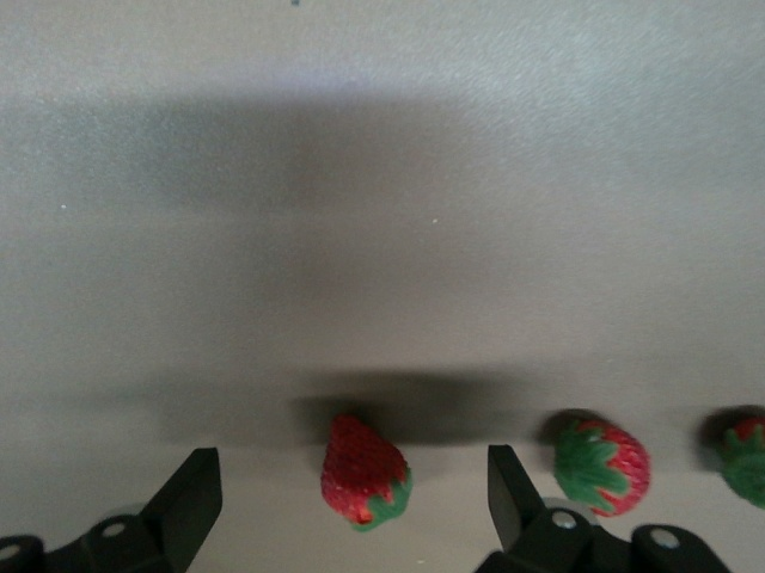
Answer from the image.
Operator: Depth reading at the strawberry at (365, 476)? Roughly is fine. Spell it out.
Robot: Fifteen centimetres.
